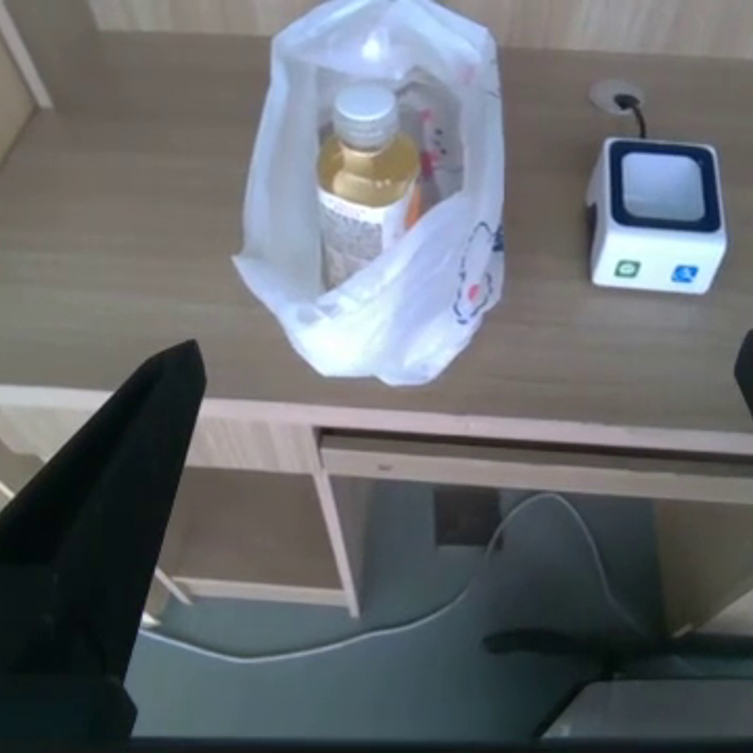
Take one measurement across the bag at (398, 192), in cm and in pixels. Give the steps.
True span ≈ 17.8 cm
Opposite edges: (245, 192), (503, 192)
Apparent span = 503 − 245 = 258 px
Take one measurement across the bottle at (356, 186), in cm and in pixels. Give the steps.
True span ≈ 6.1 cm
Opposite edges: (318, 186), (415, 186)
Apparent span = 415 − 318 = 97 px
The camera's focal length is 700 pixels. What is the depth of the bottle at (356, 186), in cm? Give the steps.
Distance = focal length × true span / apparent span = 700 × 6.1 / 97 = 44.0 cm
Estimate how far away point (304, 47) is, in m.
0.561
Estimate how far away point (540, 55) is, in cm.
74.0
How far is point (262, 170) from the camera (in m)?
0.496
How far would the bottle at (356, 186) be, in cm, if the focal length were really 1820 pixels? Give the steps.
Distance = focal length × true span / apparent span = 1820 × 6.1 / 97 = 114.5 cm
